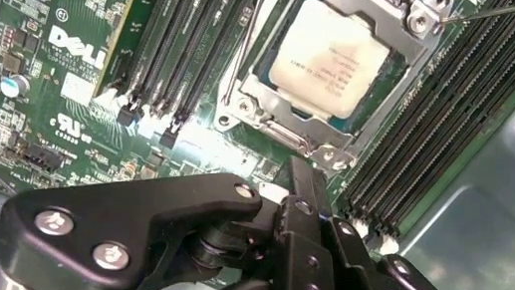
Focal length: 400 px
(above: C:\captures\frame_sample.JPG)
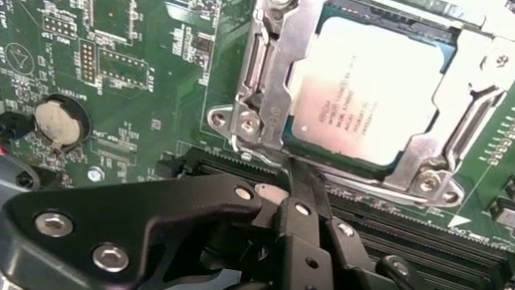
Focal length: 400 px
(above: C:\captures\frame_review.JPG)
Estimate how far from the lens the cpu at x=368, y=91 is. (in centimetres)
12.9 cm
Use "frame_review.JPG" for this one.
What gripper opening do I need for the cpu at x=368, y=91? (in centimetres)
4.6 cm
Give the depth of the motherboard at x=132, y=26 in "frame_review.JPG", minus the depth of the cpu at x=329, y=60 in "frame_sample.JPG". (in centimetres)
-3.1 cm
